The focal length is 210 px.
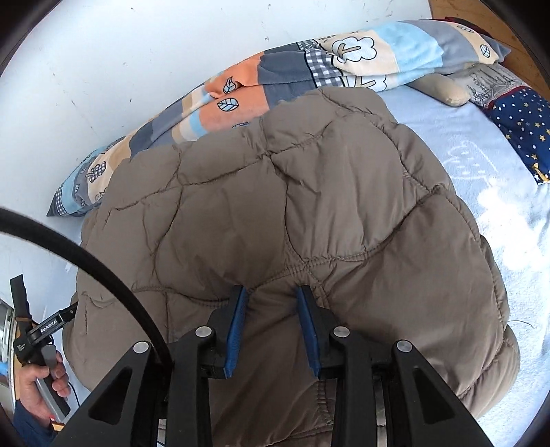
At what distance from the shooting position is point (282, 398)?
81 millimetres

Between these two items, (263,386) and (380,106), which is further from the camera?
(380,106)

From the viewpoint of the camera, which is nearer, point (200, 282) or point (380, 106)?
point (200, 282)

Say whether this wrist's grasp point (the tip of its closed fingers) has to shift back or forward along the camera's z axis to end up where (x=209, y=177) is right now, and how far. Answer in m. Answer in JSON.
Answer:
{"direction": "forward", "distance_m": 0.029}

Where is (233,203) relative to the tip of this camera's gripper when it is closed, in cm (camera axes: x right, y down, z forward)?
(-2.5, -5.7, 0.4)

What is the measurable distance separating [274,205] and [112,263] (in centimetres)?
13.2

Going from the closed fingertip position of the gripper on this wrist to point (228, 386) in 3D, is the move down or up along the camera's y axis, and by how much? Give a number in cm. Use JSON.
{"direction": "down", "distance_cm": 4.1}

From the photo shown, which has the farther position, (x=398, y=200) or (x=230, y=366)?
(x=398, y=200)

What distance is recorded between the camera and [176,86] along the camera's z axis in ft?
2.372

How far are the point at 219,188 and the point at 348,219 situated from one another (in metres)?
0.089

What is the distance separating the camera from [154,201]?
157 millimetres

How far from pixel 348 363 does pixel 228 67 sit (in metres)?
1.004

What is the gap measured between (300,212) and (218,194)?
0.060 metres

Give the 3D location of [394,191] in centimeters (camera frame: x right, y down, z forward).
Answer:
(7.3, -2.6, 10.8)

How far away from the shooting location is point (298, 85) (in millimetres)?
385

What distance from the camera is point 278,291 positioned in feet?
0.362

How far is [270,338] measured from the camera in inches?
3.96

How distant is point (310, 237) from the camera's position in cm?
11.2

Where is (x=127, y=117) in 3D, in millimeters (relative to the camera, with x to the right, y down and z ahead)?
(-770, -636, 803)

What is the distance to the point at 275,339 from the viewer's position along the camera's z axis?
0.328 ft

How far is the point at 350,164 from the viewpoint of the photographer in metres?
0.118

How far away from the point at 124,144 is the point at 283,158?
689 millimetres

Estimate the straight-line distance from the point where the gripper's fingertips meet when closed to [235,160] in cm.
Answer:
10.6

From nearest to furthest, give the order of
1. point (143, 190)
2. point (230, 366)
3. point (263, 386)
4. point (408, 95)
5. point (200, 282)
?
point (230, 366) → point (263, 386) → point (200, 282) → point (143, 190) → point (408, 95)

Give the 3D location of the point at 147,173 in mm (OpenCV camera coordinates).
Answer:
(-125, -63, 181)

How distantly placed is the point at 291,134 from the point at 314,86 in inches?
13.88

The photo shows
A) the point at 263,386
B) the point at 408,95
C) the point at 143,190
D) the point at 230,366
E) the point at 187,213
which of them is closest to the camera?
the point at 230,366
